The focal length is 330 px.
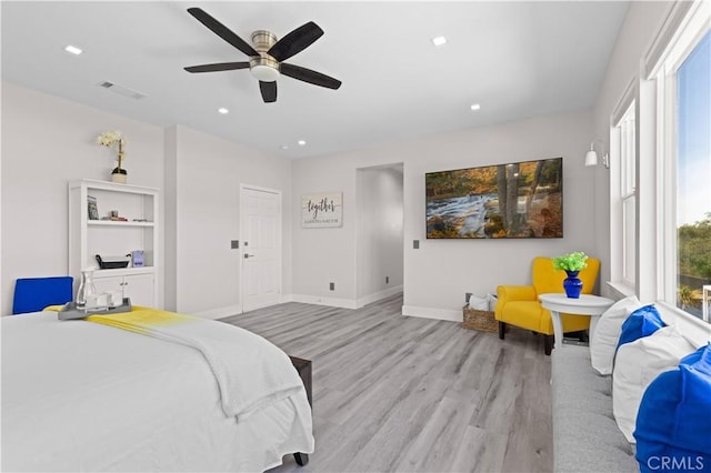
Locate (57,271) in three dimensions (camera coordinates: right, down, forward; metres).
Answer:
(-3.06, 0.36, 3.42)

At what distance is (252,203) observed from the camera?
5.42 m

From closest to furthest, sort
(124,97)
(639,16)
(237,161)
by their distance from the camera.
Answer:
(639,16) < (124,97) < (237,161)

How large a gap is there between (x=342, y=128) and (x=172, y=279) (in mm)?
2943

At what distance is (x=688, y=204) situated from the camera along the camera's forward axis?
1615 millimetres

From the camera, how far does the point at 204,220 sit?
15.3 ft

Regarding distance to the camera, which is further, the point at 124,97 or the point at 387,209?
the point at 387,209

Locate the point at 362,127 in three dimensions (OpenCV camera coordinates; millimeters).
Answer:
(95, -1433, 4375)

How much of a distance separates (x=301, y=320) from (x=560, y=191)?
142 inches

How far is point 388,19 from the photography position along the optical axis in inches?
88.6

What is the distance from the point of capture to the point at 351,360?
10.1 ft

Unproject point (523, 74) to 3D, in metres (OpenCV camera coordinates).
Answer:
(1.52, -1.46, 3.02)

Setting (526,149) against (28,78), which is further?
(526,149)

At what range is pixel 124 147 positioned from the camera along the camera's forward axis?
400cm

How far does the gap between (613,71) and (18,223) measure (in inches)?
213

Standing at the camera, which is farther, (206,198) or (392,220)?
(392,220)

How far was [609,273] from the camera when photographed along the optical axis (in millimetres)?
2957

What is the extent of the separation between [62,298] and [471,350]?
402 centimetres

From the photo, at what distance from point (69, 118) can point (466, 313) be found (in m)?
4.94

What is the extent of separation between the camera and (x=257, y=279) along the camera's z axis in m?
5.45

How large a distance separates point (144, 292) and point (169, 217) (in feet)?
3.32

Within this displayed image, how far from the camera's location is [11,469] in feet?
2.52

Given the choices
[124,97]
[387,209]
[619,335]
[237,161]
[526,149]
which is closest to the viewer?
[619,335]
